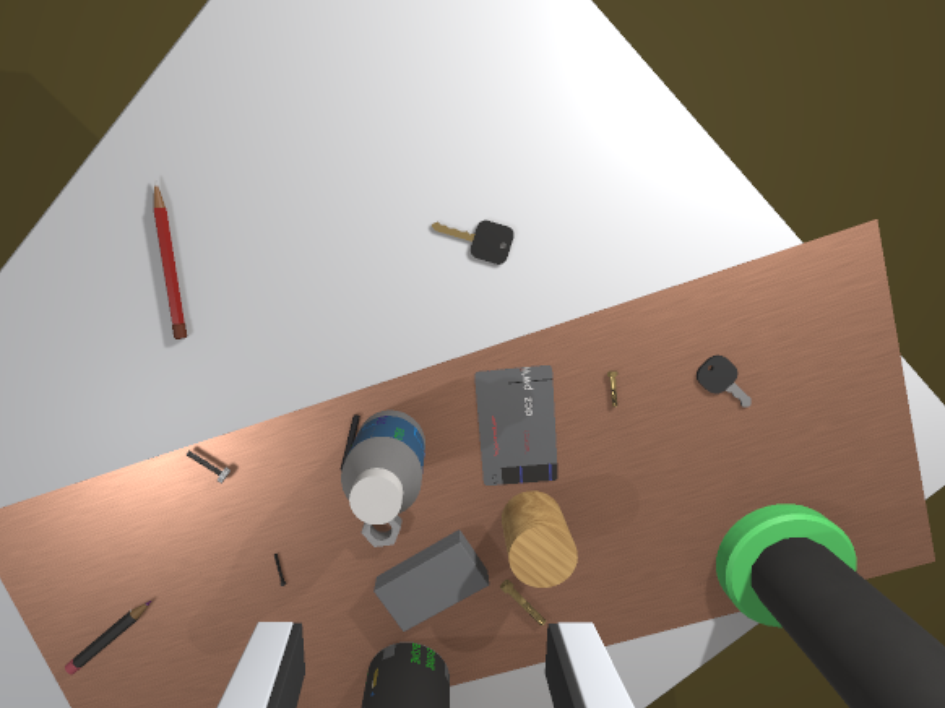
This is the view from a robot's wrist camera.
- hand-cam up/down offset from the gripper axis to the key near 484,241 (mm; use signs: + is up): +93
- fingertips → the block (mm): 301
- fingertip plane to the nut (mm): 280
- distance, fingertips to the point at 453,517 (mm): 306
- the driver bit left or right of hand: left
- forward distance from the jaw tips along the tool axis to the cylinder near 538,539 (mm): 226
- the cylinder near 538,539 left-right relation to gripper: right
